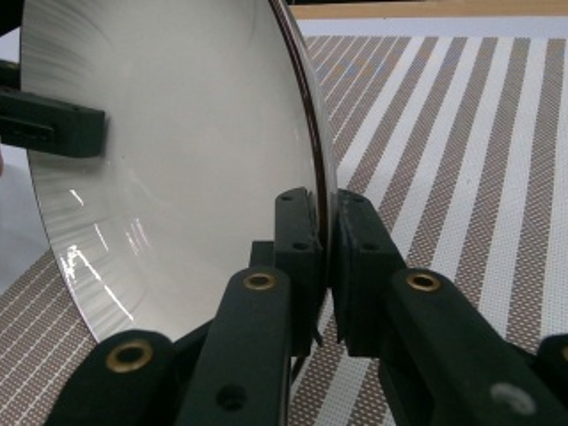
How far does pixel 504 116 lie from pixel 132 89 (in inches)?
8.36

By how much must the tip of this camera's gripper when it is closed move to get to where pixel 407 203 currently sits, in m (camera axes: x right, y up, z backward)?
(0.055, 0.012, -0.091)

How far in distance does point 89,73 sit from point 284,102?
0.366ft

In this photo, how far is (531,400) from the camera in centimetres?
4.5

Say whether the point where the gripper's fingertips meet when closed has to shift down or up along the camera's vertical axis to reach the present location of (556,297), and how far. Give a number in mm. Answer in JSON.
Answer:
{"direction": "down", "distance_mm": 28}

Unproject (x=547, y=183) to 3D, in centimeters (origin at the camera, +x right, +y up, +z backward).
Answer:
(13.4, 1.5, -19.3)

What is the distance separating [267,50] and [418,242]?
12.1cm

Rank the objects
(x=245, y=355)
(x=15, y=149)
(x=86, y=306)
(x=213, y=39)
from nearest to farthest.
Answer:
(x=245, y=355)
(x=213, y=39)
(x=86, y=306)
(x=15, y=149)

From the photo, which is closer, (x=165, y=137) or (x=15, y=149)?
(x=165, y=137)

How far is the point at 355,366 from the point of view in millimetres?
153

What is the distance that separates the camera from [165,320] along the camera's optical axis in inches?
6.79

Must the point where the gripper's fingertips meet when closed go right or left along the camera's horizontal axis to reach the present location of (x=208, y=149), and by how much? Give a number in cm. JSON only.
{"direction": "left", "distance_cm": 4.0}

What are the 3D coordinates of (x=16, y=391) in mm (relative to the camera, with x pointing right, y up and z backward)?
(-123, -82, -178)

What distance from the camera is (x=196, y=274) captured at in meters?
0.166

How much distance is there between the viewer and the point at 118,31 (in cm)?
15.6

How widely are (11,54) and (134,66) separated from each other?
51.1cm

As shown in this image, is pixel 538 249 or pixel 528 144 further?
pixel 528 144

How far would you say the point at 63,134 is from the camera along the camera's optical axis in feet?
0.556

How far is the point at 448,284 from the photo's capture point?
0.069 m

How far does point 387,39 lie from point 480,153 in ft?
0.547

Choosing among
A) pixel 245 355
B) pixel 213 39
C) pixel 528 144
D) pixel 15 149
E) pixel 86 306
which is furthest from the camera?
pixel 15 149

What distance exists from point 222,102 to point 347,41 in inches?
10.01

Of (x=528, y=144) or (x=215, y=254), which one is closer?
(x=215, y=254)

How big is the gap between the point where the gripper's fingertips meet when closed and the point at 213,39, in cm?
7.0

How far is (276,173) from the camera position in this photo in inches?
4.91

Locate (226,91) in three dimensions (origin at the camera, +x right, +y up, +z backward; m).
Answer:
(-0.019, 0.041, -0.130)

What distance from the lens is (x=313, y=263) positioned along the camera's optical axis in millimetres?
77
